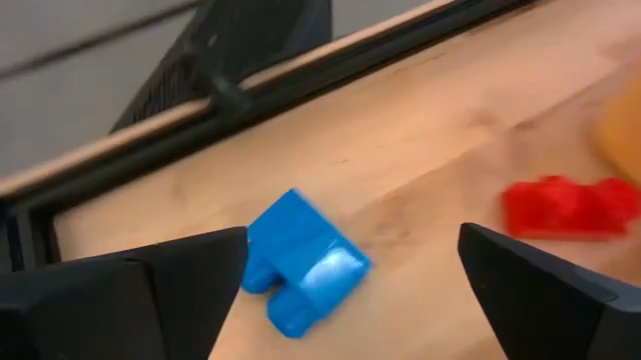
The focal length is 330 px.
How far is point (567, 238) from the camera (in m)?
0.196
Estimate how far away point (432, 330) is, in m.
0.184
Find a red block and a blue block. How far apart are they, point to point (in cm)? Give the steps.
Red block: pixel (566, 208), depth: about 17.8 cm
Blue block: pixel (299, 262), depth: about 16.9 cm
Difference in the image plane: about 15.0 cm
Depth difference = 17.8 - 16.9 = 0.9 cm
Total distance = sqrt(difference in the image plane^2 + depth difference^2) = sqrt(15.0^2 + 0.9^2) = 15.0 cm
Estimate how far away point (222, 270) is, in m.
0.087
